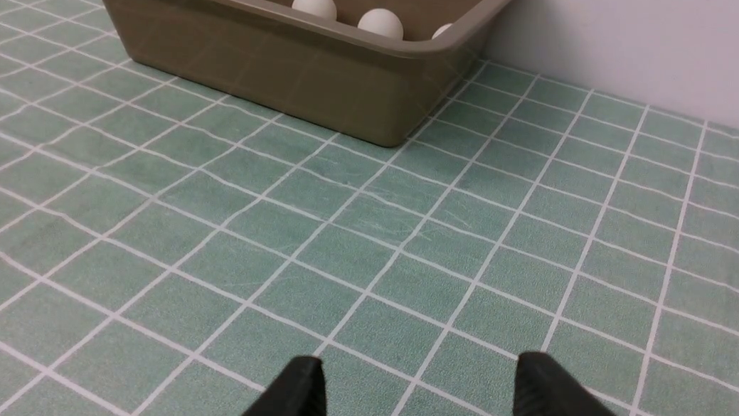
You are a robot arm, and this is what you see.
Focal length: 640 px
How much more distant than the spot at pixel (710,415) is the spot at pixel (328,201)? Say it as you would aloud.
five inches
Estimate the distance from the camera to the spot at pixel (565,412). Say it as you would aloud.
four inches
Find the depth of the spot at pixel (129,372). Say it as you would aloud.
twelve inches
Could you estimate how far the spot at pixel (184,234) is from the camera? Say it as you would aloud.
fifteen inches
